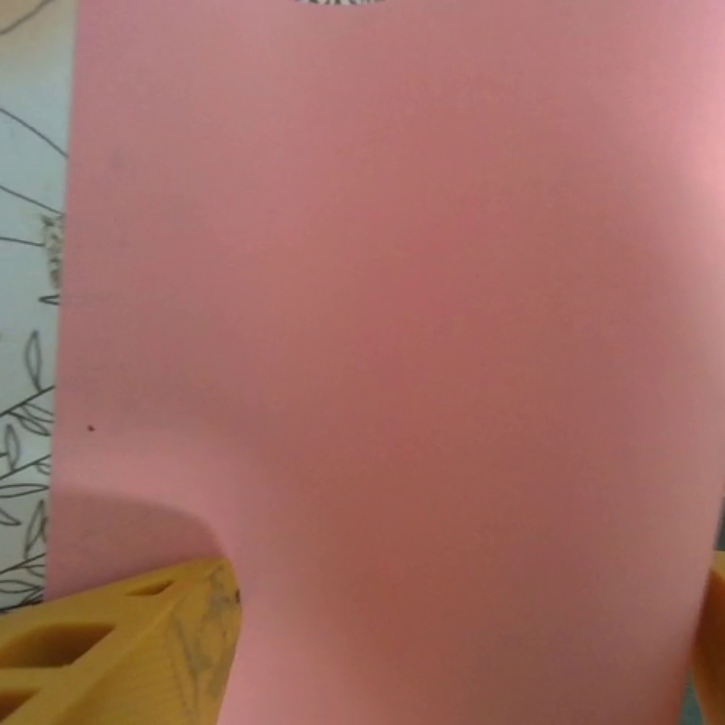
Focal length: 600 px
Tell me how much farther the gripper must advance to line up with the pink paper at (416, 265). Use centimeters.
Around 1.0 centimeters

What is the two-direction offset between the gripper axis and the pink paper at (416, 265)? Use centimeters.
Left: 0.6 centimeters, up: 4.9 centimeters

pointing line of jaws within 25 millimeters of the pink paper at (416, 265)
No

